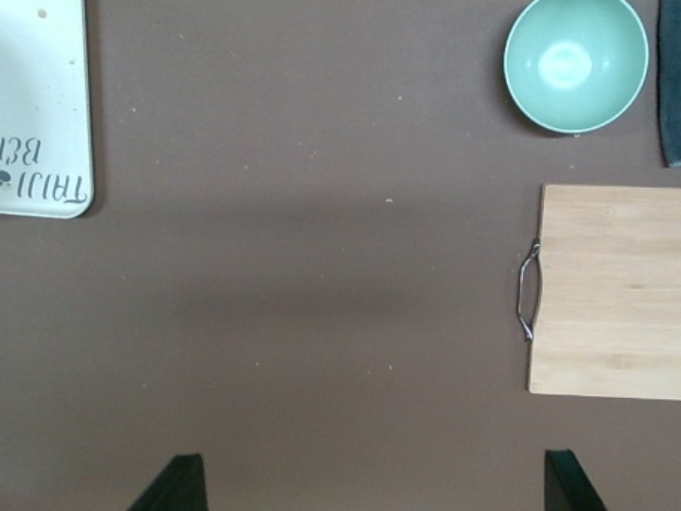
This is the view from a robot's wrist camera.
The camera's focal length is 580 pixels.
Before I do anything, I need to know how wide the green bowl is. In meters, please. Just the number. 0.134
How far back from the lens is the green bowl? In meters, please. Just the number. 0.573
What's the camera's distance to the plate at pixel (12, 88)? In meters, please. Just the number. 0.618
